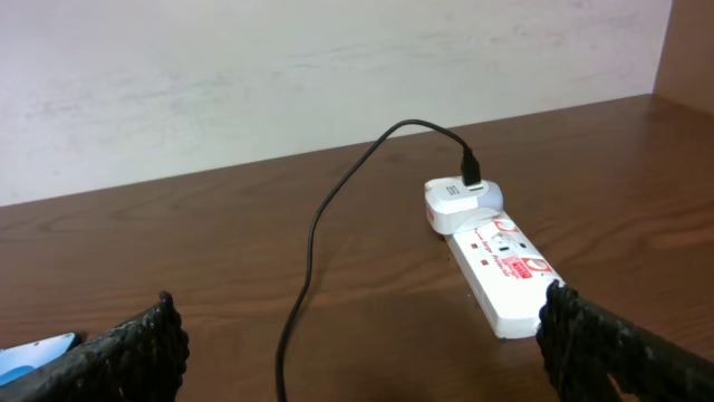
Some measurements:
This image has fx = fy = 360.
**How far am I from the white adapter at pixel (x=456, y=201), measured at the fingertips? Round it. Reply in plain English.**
The separation between the fingertips and the white adapter at pixel (x=456, y=201) measures 25 centimetres.

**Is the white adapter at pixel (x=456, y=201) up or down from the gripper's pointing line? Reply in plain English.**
In the gripper's frame, the vertical direction toward the white adapter at pixel (x=456, y=201) is down.

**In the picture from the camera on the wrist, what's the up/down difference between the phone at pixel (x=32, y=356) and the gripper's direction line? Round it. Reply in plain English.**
In the gripper's frame, the phone at pixel (x=32, y=356) sits relative to its pointing line, up or down, at 19 centimetres down.

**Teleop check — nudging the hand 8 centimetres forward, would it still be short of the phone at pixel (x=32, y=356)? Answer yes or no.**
yes

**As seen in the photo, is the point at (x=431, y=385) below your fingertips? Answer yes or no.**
Yes.

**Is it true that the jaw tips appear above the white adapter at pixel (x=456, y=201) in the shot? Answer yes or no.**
No.

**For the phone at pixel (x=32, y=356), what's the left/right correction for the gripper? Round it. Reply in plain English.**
Measured left/right from the fingertips, the phone at pixel (x=32, y=356) sits 28 centimetres left.

